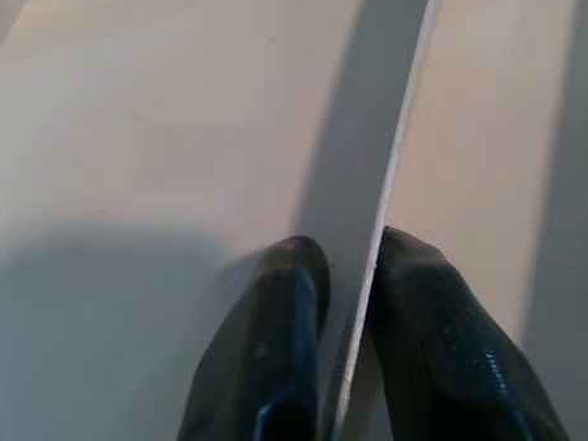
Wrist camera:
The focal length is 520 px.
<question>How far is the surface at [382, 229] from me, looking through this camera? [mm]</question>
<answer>About 92 mm.</answer>
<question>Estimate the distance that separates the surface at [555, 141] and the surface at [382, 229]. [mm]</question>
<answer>About 48 mm.</answer>
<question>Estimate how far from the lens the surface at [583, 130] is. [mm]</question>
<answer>About 109 mm.</answer>
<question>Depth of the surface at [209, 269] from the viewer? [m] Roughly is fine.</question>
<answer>About 0.12 m.</answer>
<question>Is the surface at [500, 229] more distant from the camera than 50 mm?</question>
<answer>Yes.</answer>
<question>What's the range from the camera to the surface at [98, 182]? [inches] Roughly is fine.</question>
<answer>About 6 in.</answer>
